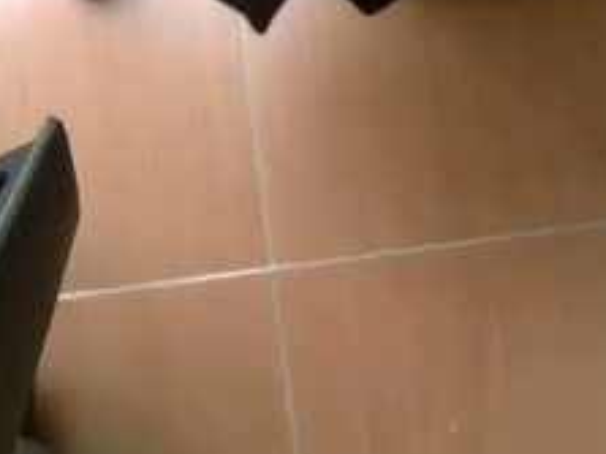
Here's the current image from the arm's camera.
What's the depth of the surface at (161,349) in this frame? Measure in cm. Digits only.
72.2
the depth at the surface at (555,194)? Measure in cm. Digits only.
67.7
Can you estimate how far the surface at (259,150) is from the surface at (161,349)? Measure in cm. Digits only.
17.9
